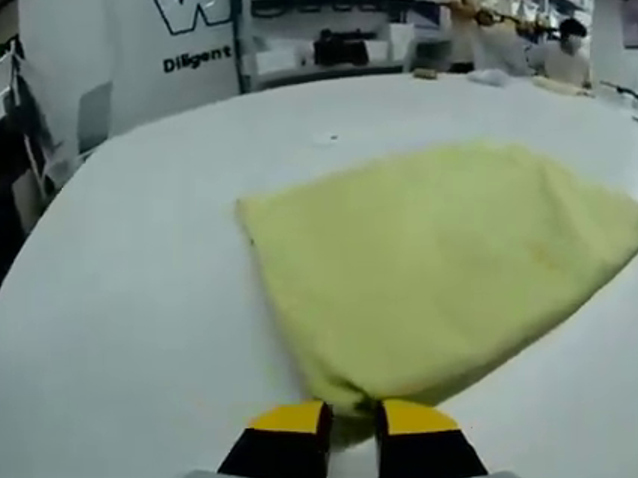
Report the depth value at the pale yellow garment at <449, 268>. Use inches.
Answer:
Approximately 6.9 inches.
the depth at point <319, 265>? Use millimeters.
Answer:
Approximately 191 millimeters.
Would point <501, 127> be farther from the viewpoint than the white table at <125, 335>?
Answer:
Yep.
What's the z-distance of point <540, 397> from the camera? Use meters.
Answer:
Approximately 0.107 meters.
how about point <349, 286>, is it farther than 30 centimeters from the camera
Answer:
Nope.
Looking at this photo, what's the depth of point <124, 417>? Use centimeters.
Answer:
Approximately 12.5 centimeters.
